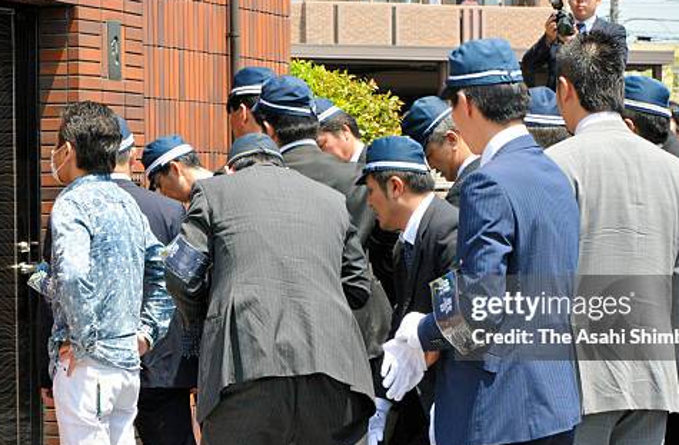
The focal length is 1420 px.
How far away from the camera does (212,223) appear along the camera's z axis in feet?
16.9

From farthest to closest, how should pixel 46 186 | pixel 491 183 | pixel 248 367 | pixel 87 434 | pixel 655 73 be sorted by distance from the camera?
pixel 655 73 → pixel 46 186 → pixel 87 434 → pixel 248 367 → pixel 491 183

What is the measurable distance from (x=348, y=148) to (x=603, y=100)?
2.96 metres

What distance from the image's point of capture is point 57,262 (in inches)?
232

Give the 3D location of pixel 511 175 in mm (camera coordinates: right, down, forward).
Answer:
(524, -144, 4316)

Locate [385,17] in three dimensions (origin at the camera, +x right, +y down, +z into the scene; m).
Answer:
(1.30, -5.83, 40.39)

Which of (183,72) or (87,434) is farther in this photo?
(183,72)

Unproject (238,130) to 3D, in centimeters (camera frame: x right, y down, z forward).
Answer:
(-48, -44, 675)

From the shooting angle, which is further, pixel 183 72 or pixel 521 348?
pixel 183 72

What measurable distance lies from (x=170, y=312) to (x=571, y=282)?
8.44 ft

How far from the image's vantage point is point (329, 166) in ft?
21.2

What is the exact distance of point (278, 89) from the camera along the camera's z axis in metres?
6.09

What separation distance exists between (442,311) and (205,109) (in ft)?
16.4

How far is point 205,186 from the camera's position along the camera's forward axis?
5.25 m

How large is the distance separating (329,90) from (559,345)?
65.3 ft

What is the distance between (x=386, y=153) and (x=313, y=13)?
34.3 m

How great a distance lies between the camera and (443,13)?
41154 mm

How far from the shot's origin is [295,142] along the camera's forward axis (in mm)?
6261

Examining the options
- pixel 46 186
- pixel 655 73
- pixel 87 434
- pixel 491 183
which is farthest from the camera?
pixel 655 73

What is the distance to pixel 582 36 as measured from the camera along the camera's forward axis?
494 centimetres

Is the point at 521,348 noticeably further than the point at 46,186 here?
No

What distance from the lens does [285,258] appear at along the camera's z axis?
5.14m

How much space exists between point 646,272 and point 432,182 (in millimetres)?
1301
